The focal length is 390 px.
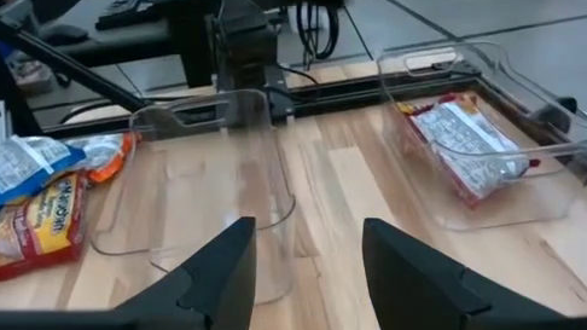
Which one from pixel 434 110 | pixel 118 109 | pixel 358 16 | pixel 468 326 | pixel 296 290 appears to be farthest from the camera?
pixel 358 16

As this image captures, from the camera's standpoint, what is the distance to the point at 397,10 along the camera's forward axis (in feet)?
12.549

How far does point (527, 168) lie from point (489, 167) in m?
0.035

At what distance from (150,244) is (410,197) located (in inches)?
12.18

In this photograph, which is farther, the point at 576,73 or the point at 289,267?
the point at 576,73

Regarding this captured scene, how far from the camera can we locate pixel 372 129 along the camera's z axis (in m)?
0.602

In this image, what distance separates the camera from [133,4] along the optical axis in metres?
1.009

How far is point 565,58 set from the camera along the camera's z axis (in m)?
2.686

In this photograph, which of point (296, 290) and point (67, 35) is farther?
point (67, 35)

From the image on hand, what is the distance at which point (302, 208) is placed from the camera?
0.477 metres

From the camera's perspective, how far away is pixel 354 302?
364mm

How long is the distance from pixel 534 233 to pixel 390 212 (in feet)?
0.470

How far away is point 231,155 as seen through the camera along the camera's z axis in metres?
0.582

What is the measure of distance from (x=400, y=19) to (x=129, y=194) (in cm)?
352.7

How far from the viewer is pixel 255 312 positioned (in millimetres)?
364

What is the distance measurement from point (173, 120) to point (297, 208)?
26.1 cm

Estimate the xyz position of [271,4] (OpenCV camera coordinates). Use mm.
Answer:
(-19, -135, 331)

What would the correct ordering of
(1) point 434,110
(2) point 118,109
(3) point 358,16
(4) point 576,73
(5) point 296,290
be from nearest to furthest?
(5) point 296,290 → (1) point 434,110 → (2) point 118,109 → (4) point 576,73 → (3) point 358,16

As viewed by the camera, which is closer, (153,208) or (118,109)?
(153,208)

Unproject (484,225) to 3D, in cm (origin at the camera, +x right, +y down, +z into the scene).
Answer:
(20.2, 6.4, 42.4)

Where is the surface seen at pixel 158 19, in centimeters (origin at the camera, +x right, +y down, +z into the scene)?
(-34.1, -36.6, 97.4)

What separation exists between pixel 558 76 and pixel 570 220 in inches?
100.21

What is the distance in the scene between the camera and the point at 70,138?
2.141ft
